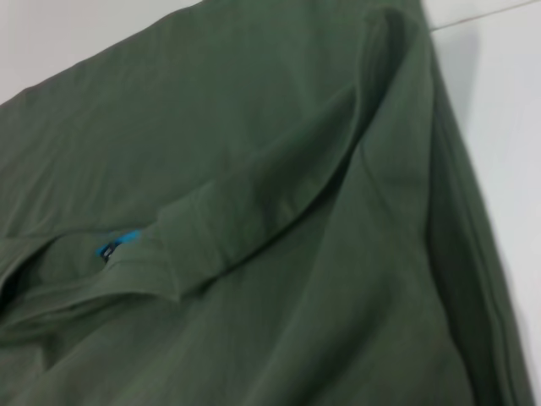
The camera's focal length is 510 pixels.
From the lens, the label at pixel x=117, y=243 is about 340 millimetres away.
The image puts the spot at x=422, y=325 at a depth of 220 millimetres.
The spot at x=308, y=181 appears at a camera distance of 286 millimetres.
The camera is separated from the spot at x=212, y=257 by 295 millimetres.
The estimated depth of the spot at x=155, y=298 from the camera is 302 millimetres.
